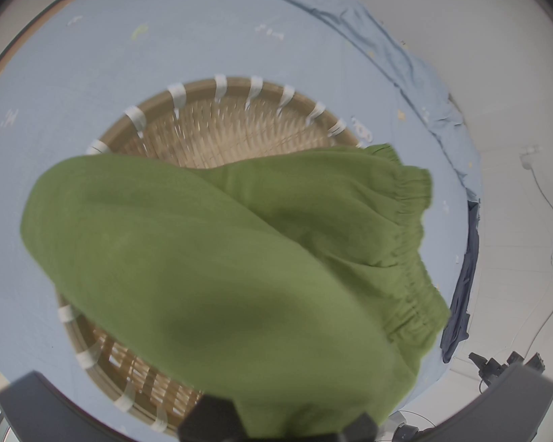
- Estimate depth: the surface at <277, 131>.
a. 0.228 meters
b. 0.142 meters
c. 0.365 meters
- b
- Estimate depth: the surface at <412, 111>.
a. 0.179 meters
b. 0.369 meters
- b
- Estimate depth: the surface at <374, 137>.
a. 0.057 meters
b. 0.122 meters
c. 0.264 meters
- c
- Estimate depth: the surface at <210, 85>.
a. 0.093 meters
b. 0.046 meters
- a
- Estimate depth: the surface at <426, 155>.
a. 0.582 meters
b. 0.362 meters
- b
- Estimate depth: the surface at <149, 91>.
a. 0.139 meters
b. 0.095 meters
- a
